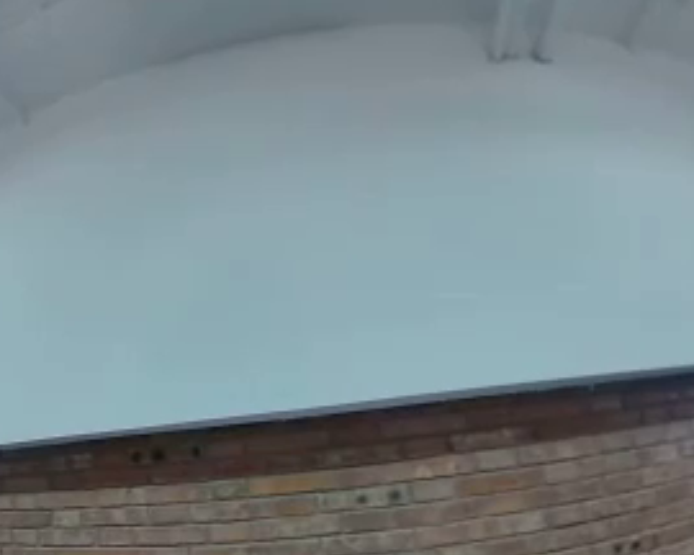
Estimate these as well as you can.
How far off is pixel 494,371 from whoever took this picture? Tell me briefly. About 878 mm from the camera.
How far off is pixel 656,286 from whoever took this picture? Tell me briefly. About 1001 mm from the camera.
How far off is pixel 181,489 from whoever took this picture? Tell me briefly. About 865 mm from the camera.
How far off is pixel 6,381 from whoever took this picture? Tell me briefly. About 913 mm from the camera.
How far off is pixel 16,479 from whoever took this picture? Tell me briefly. About 881 mm from the camera.
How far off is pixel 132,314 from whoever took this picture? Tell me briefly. About 998 mm from the camera.
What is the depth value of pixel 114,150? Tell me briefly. The depth is 1378 mm.
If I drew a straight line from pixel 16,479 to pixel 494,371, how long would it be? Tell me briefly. approx 1483 mm
